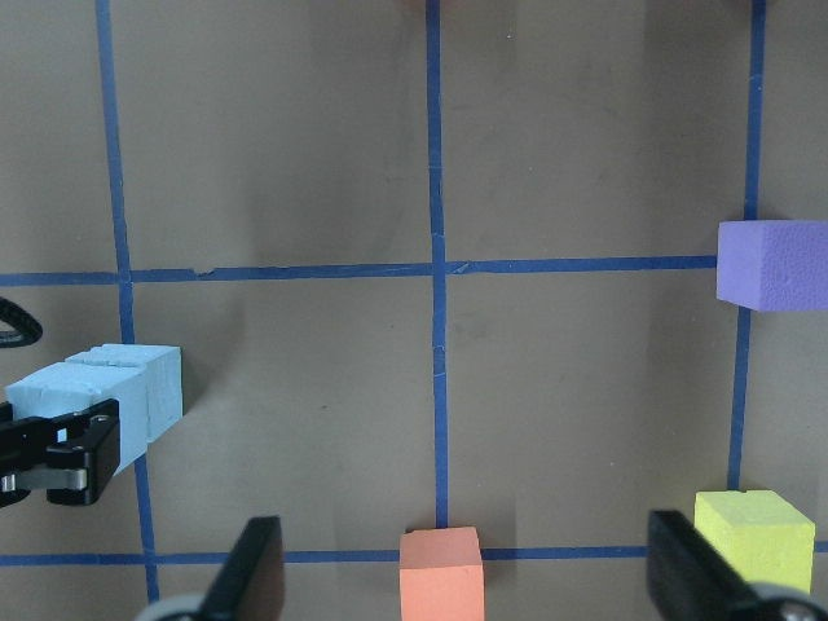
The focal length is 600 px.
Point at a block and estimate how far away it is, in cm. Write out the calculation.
Location: (441, 566)
Endpoints: (399, 576), (481, 573)
Size in the image = √((481 - 399)² + (576 - 573)²) = 82 px
Actual size ≈ 6.0 cm
Depth = focal length · actual size / size in the image = 600 · 6.0 / 82 = 43.9 cm
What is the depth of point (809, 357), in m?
0.470
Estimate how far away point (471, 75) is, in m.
0.444
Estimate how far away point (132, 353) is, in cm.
44.8
